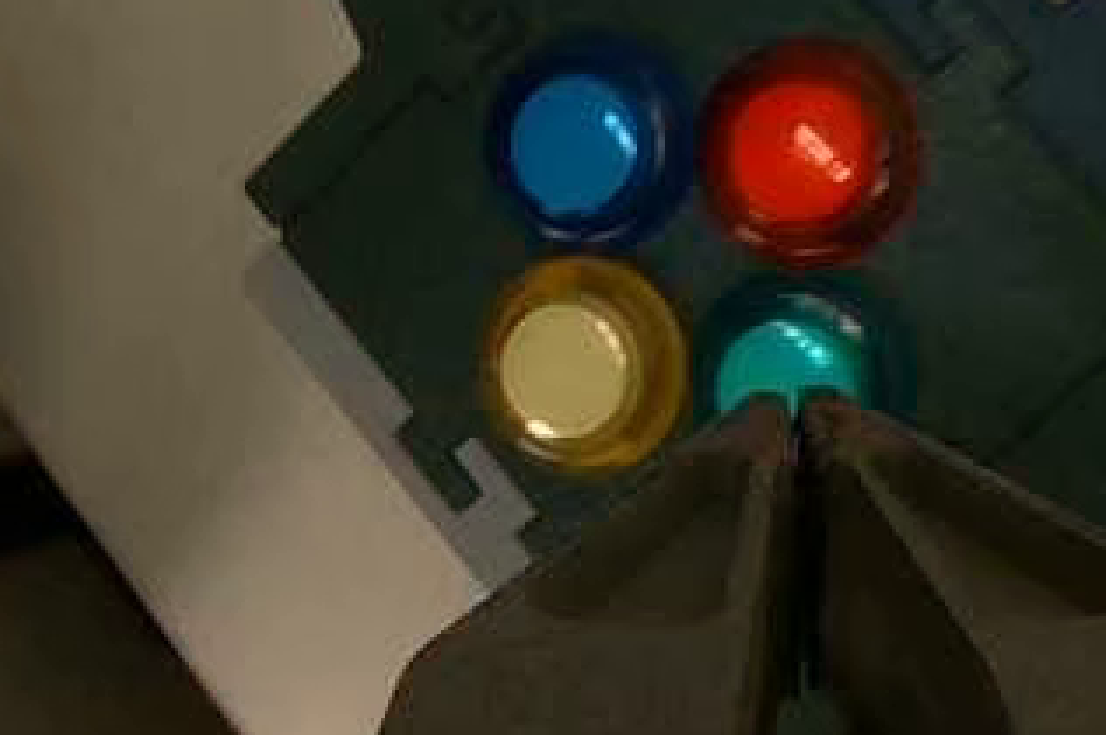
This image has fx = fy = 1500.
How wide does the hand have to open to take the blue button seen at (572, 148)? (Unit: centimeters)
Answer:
2.1 cm
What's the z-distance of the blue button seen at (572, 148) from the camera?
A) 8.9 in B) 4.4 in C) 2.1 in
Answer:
A) 8.9 in
